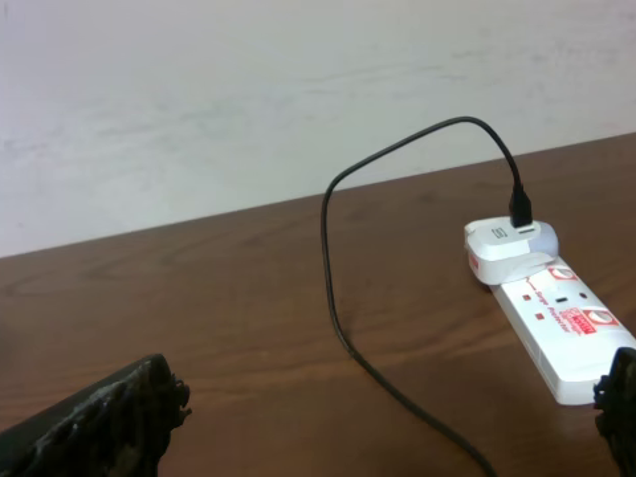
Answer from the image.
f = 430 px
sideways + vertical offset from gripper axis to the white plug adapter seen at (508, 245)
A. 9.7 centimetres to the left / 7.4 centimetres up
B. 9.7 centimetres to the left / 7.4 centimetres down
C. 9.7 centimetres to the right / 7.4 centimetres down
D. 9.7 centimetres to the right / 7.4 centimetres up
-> C
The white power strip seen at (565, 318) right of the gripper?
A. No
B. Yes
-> B
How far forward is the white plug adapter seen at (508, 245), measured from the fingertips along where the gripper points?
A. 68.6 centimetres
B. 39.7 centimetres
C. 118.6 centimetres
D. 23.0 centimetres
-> D
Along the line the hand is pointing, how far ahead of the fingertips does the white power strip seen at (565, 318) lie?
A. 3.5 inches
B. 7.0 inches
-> B
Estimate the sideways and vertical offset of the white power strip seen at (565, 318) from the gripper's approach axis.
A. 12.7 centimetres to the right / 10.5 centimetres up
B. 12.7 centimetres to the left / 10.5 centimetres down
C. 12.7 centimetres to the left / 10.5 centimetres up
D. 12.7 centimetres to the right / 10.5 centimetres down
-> D
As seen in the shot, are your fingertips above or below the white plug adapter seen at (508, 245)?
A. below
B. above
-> A
